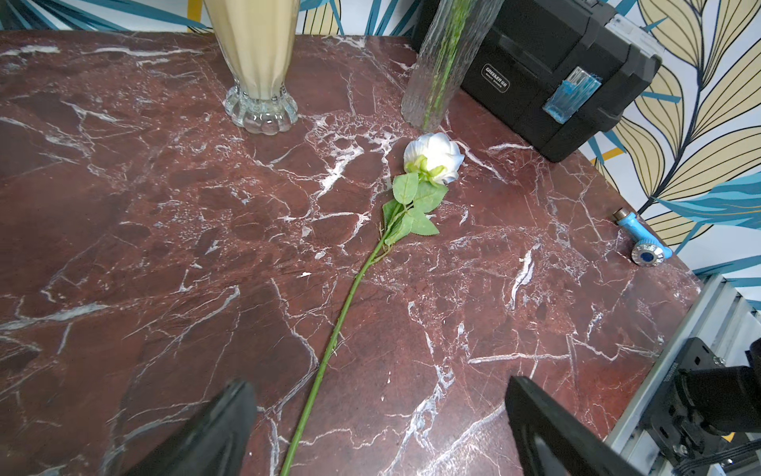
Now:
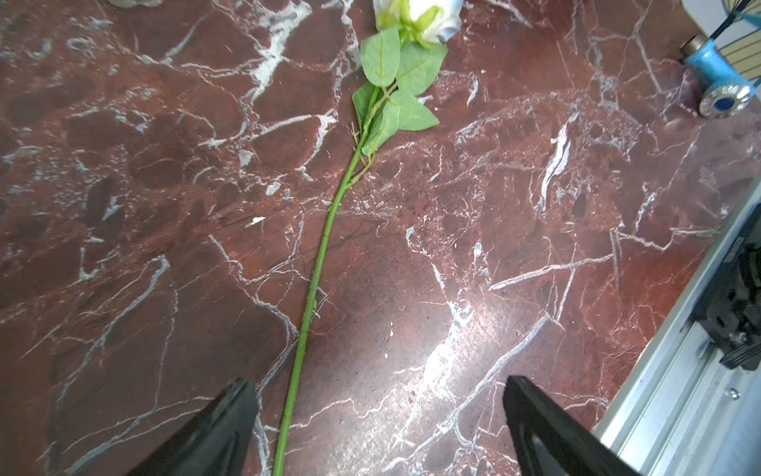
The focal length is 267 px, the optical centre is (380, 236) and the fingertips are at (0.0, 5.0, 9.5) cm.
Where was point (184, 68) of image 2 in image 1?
[279, 171]
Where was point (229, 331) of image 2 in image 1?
[269, 351]
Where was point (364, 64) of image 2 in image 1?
[394, 188]
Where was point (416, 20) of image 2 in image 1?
[430, 170]
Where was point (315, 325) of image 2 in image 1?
[332, 360]
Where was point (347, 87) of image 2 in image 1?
[379, 199]
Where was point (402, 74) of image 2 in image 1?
[417, 198]
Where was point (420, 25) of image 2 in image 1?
[432, 173]
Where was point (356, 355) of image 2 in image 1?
[359, 393]
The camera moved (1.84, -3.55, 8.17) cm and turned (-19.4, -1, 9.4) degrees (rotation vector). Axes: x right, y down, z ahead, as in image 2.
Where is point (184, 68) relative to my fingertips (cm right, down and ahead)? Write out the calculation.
In image 1: (279, 171)
Lens distortion: small
With the camera's turn undone = (279, 171) rotated by (19.4, 1, -9.4) degrees = (252, 85)
Disparity in x = 252 − 184 = 68 px
Pixels from centre = 252 − 380 = -128 px
Depth = (focal length × move right − pixels from centre × move ahead) / disparity = (267 × 1.84 − (-128) × 8.17) / 68 = (491.28 − (-1045.76)) / 68 = 1537.04 / 68 = 22.6 cm
Right of the camera ≈ -16.6 cm
Down from the camera ≈ -13.4 cm
Offset = (right, down, depth) − fingertips = (-16.6, -13.4, 22.6) − (0.0, 5.0, 9.5) = (-16.6, -18.4, 13.1) cm
Is that point where the fingertips would close? no
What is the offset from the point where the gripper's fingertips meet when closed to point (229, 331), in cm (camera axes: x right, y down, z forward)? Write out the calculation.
In image 1: (269, 351)
Lens distortion: small
With the camera's turn undone = (269, 351) rotated by (19.4, 1, -9.4) degrees = (295, 268)
Disparity in x = 295 − 229 = 66 px
Pixels from centre = 295 − 380 = -85 px
Depth = (focal length × move right − pixels from centre × move ahead) / disparity = (267 × 1.84 − (-85) × 8.17) / 66 = (491.28 − (-694.45)) / 66 = 1185.73 / 66 = 18.0 cm
Right of the camera ≈ -10.2 cm
Down from the camera ≈ 6.0 cm
Offset = (right, down, depth) − fingertips = (-10.2, 6.0, 18.0) − (0.0, 5.0, 9.5) = (-10.2, 1.0, 8.5) cm
Is that point where the fingertips would close? no
